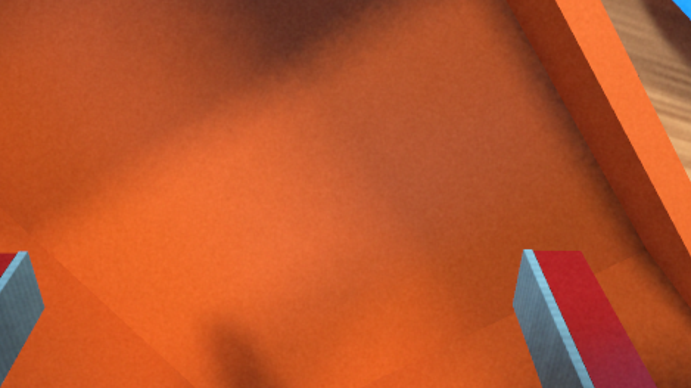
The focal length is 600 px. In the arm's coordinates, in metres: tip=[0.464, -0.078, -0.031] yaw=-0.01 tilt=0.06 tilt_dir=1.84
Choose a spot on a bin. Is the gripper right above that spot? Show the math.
Bin: pixel (268, 120)
Spot straight below the gripper: (297, 150)
Error right in the picture ≈ -0.007 m
Error up in the picture ≈ 0.010 m
Picture right, in the arm's axes = (cos(yaw), sin(yaw)) = (cos(-0.01), sin(-0.01)) = (1.000, -0.010)
Picture up, in the arm's axes = (-sin(yaw), cos(yaw)) = (0.010, 1.000)
Move = error right × picture right + error up × picture up = -0.007 × (1.000, -0.010) + 0.010 × (0.010, 1.000) = (-0.007, 0.010) m
Target = tip + move = (0.464, -0.078) + (-0.007, 0.010) = (0.457, -0.068) m
Distance to move = √((-0.007)² + 0.010²) = 0.012 m
Lined up (within 0.02 m)? 0.012 < 0.02, so yes
